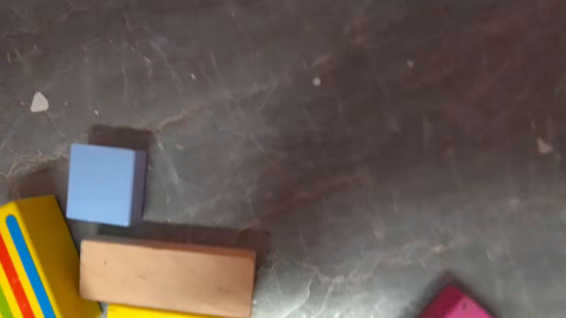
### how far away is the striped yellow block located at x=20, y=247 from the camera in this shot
0.146 meters

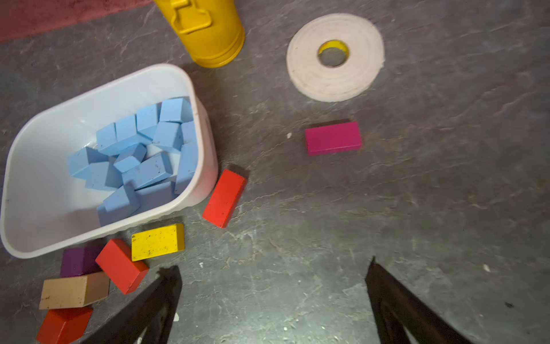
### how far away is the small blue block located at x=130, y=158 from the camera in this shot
0.247 meters

